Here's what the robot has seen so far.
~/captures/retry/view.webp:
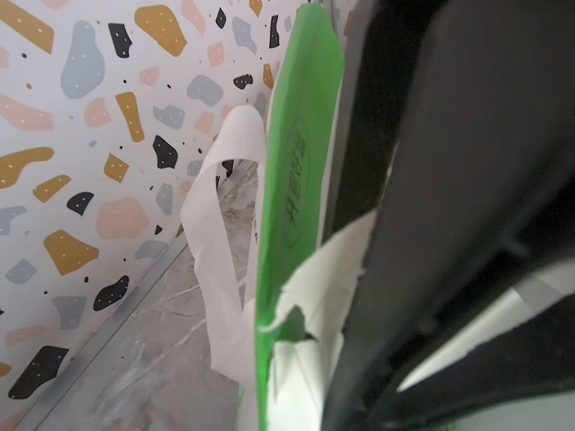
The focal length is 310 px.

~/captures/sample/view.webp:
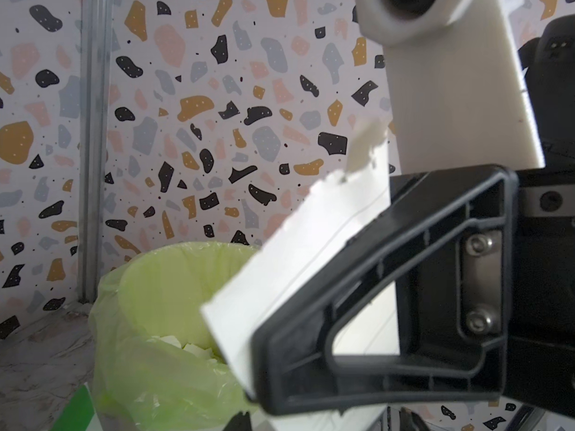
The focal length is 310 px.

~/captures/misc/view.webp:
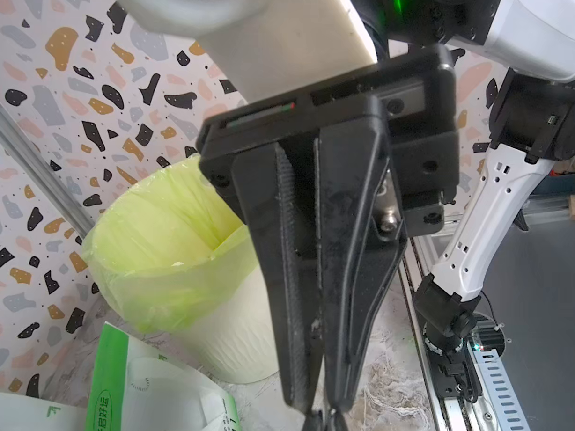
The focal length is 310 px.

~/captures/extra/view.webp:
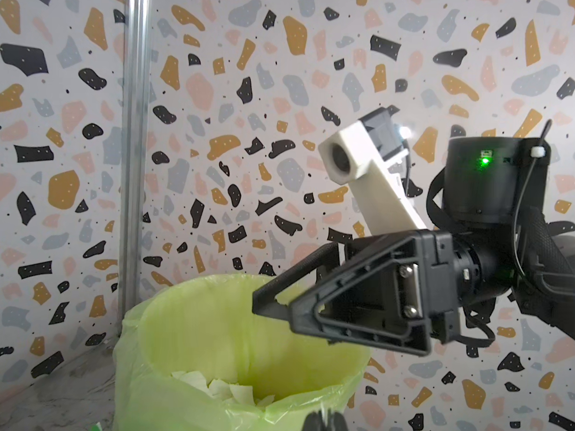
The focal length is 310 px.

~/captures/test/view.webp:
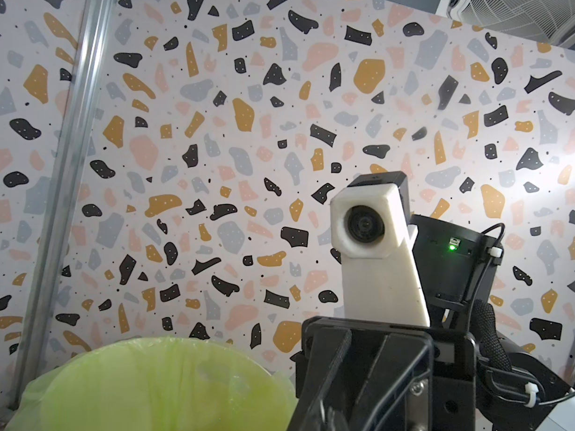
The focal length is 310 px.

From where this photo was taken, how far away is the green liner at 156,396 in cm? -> 47.6
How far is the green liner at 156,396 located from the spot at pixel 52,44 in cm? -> 57.1
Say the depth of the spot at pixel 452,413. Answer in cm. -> 14.9
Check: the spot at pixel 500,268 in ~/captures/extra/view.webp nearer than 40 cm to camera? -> Yes
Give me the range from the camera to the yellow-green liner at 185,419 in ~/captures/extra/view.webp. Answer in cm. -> 26.2
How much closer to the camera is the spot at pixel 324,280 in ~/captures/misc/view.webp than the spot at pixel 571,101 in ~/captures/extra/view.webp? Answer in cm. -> 35.4
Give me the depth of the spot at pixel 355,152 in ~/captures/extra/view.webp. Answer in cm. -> 20.5
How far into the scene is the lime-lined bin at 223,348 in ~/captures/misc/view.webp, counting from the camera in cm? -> 46.4
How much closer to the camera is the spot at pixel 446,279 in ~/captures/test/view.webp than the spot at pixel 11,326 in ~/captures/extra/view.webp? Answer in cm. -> 36.3
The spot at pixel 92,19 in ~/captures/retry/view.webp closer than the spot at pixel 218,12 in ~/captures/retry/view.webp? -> Yes
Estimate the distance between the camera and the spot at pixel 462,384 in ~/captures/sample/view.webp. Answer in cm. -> 7.8
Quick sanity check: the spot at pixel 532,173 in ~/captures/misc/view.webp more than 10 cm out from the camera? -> Yes
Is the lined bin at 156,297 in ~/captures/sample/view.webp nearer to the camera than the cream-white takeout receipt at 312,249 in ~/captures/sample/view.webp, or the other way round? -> cream-white takeout receipt
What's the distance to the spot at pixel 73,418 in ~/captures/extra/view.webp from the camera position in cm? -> 55.4
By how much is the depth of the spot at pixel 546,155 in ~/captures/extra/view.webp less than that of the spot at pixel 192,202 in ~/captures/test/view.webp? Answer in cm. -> 45.9
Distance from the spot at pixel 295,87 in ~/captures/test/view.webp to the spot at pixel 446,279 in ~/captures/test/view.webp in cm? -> 51.5
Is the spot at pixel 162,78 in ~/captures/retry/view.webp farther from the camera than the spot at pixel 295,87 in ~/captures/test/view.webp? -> No
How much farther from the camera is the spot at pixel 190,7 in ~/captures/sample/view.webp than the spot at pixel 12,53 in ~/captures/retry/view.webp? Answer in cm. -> 32.0
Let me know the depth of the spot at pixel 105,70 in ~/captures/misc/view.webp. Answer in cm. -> 64.2
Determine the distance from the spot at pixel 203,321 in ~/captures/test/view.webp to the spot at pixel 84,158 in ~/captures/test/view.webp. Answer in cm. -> 38.1
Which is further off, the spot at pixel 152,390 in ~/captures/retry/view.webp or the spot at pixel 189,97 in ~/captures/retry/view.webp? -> spot at pixel 189,97 in ~/captures/retry/view.webp
